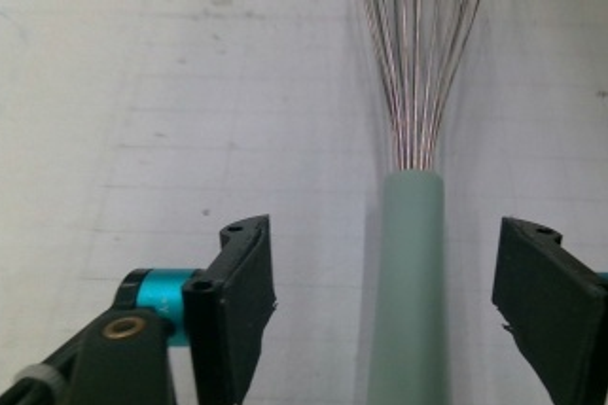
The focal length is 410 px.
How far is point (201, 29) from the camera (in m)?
0.20
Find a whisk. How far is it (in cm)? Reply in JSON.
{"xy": [419, 27], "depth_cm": 20.6}
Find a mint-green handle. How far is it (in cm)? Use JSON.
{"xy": [408, 392], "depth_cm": 11.7}
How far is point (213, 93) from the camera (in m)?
0.19
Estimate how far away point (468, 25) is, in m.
0.21
